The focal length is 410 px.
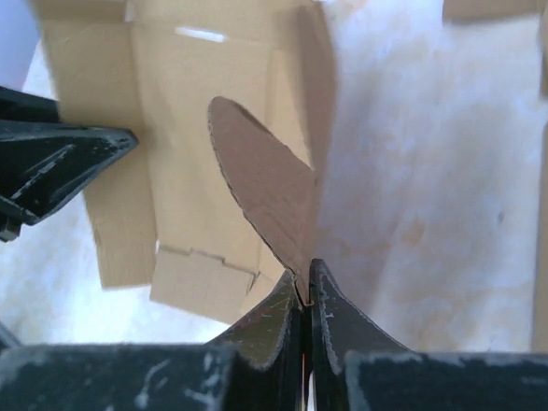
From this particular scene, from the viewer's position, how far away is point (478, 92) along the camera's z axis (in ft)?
0.864

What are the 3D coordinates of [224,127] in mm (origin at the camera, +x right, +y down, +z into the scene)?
(-15, -24, 127)

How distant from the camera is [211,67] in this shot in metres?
0.250

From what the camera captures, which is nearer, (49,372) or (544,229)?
(49,372)

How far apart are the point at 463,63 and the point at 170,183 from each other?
0.744ft

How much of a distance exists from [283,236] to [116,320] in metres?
0.380

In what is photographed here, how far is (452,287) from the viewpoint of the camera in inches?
9.85

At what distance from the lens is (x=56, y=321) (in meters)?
0.508

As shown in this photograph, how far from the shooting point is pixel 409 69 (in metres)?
0.297

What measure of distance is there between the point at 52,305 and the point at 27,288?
7.0 cm

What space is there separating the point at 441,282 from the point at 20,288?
0.551 meters

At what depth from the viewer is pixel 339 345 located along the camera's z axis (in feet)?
0.241

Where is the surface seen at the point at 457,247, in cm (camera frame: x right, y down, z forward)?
(12.1, 2.7, 25.3)

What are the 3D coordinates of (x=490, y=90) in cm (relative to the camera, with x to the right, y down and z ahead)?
(14.7, -7.8, 25.9)

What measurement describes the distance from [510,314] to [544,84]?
147 mm

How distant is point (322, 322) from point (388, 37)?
11.31 inches

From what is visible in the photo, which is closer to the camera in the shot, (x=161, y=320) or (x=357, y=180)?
(x=357, y=180)

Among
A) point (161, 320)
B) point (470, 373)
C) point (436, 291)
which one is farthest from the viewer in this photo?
point (161, 320)

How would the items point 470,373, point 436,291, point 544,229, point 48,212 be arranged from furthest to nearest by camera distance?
1. point 48,212
2. point 436,291
3. point 544,229
4. point 470,373

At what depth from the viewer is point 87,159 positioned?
27.2 cm

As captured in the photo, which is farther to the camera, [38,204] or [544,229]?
[38,204]

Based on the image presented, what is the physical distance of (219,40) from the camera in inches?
9.44

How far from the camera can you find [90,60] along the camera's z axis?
0.827 feet
